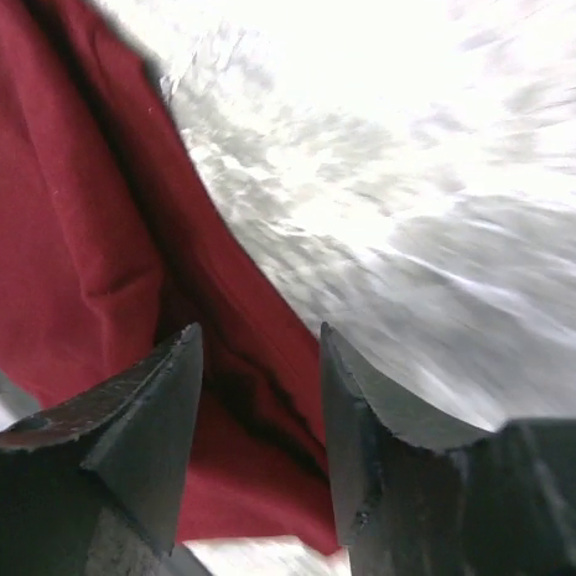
Operator: How far ahead of the fingertips is the red cloth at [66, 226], measured along the gripper's pointing direction (cm)?
Robot: Close to 4 cm.
Operator: What's the lateral misalignment of the red cloth relative to the jaws (cm)?
Robot: Just about 7 cm left.
